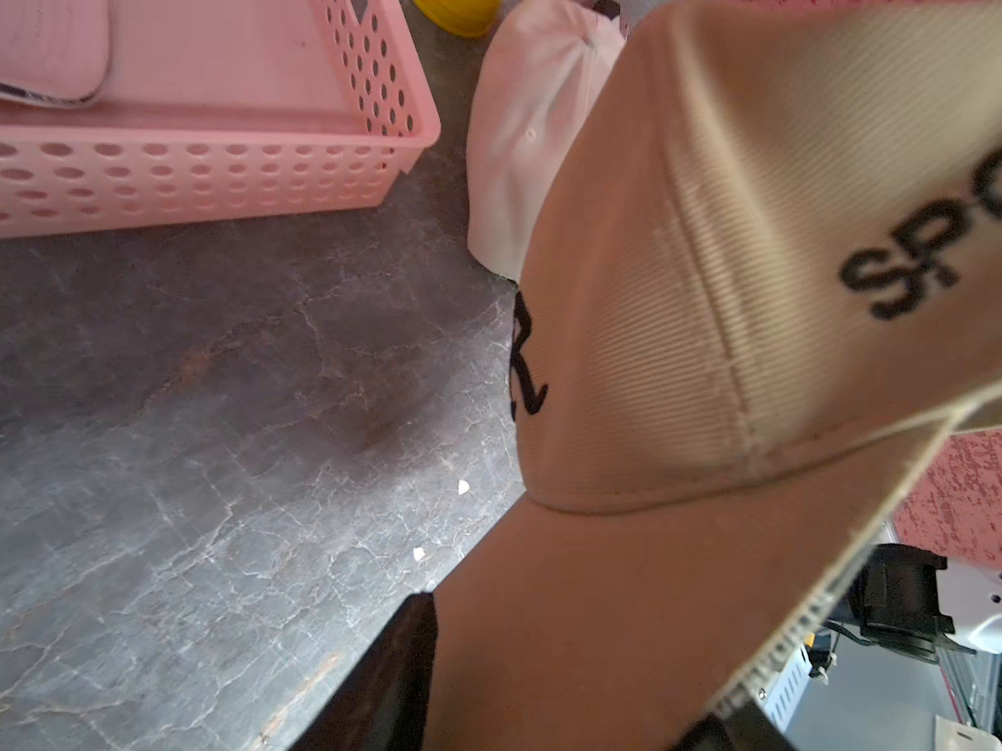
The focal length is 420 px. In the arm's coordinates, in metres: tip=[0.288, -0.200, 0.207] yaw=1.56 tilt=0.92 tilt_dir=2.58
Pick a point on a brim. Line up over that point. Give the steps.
Brim: pixel (633, 655)
Spot straight below the gripper: (353, 543)
Gap right in the picture ≈ -0.001 m
Gap up in the picture ≈ -0.001 m
Picture right, in the arm's axes = (cos(yaw), sin(yaw)) = (cos(1.56), sin(1.56)) = (0.011, 1.000)
Picture up, in the arm's axes = (-sin(yaw), cos(yaw)) = (-1.000, 0.011)
Move = gap right * picture right + gap up * picture up = -0.001 * (0.011, 1.000) + (-0.001) * (-1.000, 0.011) = (0.001, -0.001) m
Goal = tip + move = (0.288, -0.200) + (0.001, -0.001) = (0.289, -0.201) m
Distance to move = sqrt(0.001^2 + (-0.001)^2) = 0.001 m
Lined up before the move (within 0.02 m)? 0.001 < 0.02, so yes
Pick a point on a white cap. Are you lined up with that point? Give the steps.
White cap: pixel (553, 48)
Spot straight below the gripper: (353, 543)
Gap right in the picture ≈ 0.071 m
Gap up in the picture ≈ 0.294 m
Picture right, in the arm's axes = (cos(yaw), sin(yaw)) = (cos(1.56), sin(1.56)) = (0.011, 1.000)
Picture up, in the arm's axes = (-sin(yaw), cos(yaw)) = (-1.000, 0.011)
Move = gap right * picture right + gap up * picture up = 0.071 * (0.011, 1.000) + 0.294 * (-1.000, 0.011) = (-0.293, 0.074) m
Goal = tip + move = (0.288, -0.200) + (-0.293, 0.074) = (-0.005, -0.126) m
Distance to move = sqrt((-0.293)^2 + 0.074^2) = 0.302 m
Lined up (within 0.02 m)? 0.302 >= 0.02, so no
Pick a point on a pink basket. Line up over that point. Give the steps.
Pink basket: pixel (265, 107)
Spot straight below the gripper: (353, 543)
Gap right in the picture ≈ -0.082 m
Gap up in the picture ≈ 0.249 m
Picture right, in the arm's axes = (cos(yaw), sin(yaw)) = (cos(1.56), sin(1.56)) = (0.011, 1.000)
Picture up, in the arm's axes = (-sin(yaw), cos(yaw)) = (-1.000, 0.011)
Move = gap right * picture right + gap up * picture up = -0.082 * (0.011, 1.000) + 0.249 * (-1.000, 0.011) = (-0.250, -0.079) m
Goal = tip + move = (0.288, -0.200) + (-0.250, -0.079) = (0.038, -0.279) m
Distance to move = sqrt((-0.250)^2 + (-0.079)^2) = 0.262 m
Lined up before the move (within 0.02 m)? 0.262 >= 0.02, so no
